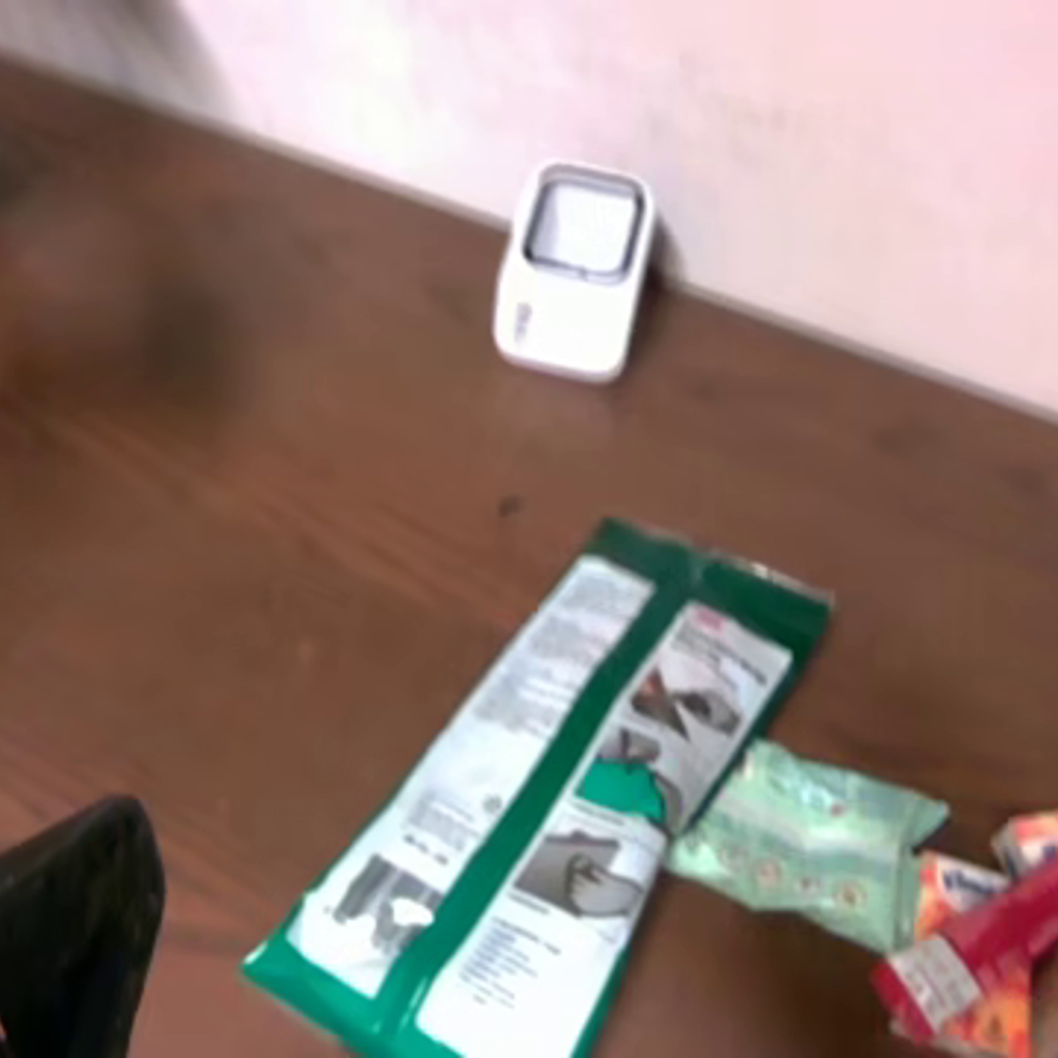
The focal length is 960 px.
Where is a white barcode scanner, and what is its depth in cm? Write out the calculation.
Position in the image: (577, 260)
Edges: (550, 372), (596, 168)
Size in the image = √((596 − 550)² + (372 − 168)²) = 209 px
True size ≈ 14.5 cm
Depth = focal length × true size ÷ size in the image = 960 × 14.5 ÷ 209 = 66.6 cm
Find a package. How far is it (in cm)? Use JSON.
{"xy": [445, 953], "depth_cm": 37.4}
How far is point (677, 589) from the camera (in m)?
0.510
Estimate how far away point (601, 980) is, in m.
0.366
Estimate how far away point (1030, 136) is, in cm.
57.4
